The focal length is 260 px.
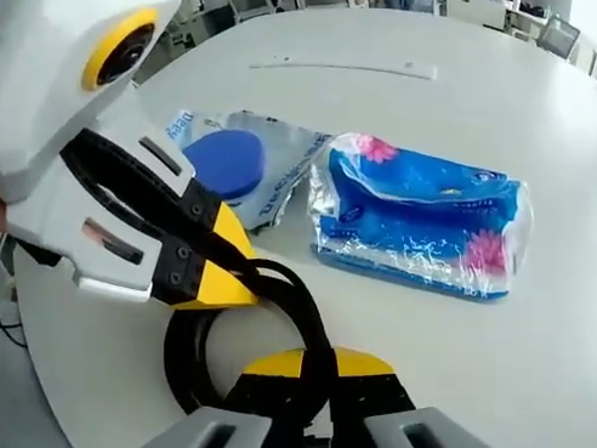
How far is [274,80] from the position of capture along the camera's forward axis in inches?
12.83

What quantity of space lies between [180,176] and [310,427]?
14.7 centimetres

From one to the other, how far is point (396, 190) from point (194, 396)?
0.596ft

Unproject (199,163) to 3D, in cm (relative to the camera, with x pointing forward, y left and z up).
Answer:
(22.9, 9.5, 5.9)

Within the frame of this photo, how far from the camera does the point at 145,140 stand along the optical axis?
102mm

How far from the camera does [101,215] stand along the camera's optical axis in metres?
0.074

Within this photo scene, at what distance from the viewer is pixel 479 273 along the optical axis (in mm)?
123

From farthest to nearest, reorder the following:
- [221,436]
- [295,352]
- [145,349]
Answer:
[145,349]
[295,352]
[221,436]

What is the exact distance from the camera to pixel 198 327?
0.478 ft

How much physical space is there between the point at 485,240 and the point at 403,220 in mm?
58

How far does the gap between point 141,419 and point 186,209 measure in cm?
15.9

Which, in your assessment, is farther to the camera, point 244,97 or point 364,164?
point 244,97

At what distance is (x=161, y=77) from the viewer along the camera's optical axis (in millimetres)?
547

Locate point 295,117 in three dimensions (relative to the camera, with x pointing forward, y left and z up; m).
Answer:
(0.257, 0.004, 0.114)

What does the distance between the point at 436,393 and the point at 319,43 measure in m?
0.540

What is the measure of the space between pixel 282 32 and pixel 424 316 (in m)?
0.686

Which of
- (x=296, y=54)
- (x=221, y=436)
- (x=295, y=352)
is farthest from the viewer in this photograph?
(x=296, y=54)

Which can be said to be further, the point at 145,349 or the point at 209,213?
the point at 145,349

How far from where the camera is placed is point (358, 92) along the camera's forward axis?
0.871ft

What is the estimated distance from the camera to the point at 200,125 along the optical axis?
265 millimetres

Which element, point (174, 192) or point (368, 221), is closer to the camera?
point (174, 192)

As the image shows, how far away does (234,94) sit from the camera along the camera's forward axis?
328mm

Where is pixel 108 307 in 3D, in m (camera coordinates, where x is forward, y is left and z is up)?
(0.175, 0.173, -0.073)
